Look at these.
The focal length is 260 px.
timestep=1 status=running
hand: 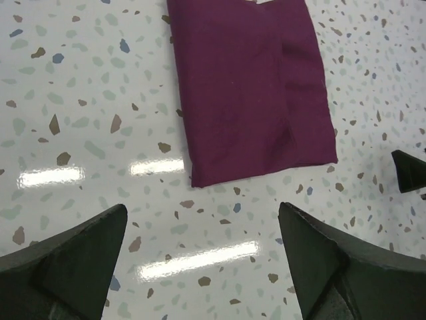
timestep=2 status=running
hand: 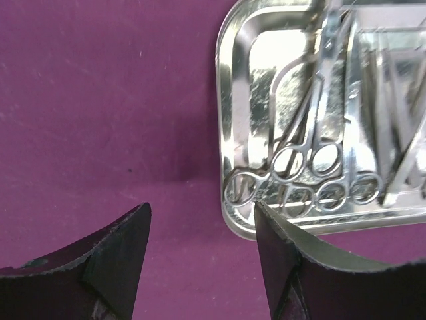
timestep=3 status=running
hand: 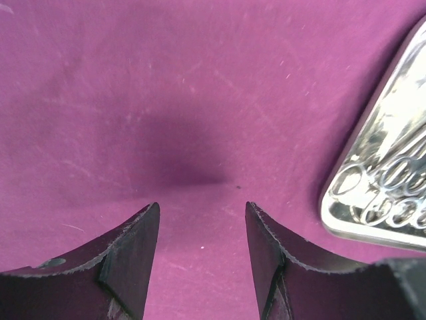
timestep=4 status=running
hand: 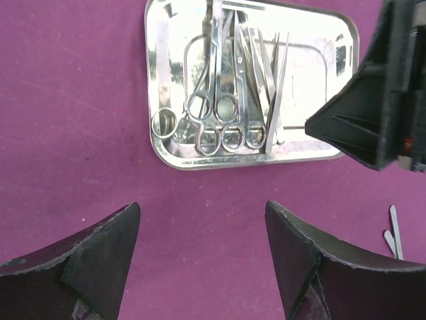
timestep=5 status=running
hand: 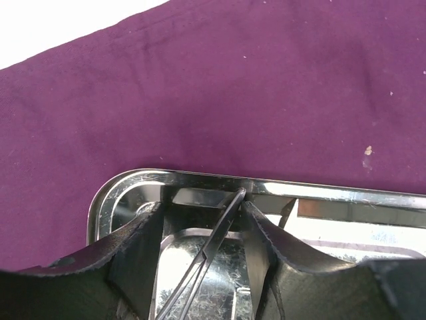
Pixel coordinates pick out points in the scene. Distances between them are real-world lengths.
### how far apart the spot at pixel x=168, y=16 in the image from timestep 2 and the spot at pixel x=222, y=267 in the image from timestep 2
About 7 inches.

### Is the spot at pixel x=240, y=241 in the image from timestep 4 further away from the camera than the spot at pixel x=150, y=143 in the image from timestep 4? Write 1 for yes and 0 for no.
1

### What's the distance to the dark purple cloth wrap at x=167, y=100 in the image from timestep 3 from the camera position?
About 5 inches.

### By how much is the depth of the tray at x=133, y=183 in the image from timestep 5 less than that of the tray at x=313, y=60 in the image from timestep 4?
6 inches.

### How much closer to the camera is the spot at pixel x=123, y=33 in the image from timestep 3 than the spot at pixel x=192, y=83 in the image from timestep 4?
5 inches.

